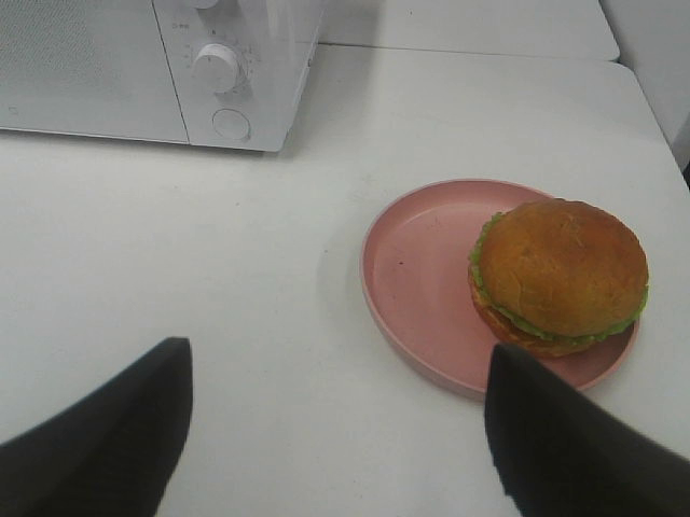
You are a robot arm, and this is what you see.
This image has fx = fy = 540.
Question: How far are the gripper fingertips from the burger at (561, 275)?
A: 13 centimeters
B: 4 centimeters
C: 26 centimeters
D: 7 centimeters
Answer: C

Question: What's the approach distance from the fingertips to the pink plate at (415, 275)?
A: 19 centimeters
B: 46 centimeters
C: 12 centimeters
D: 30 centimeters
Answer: D

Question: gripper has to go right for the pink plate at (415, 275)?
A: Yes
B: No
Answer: A

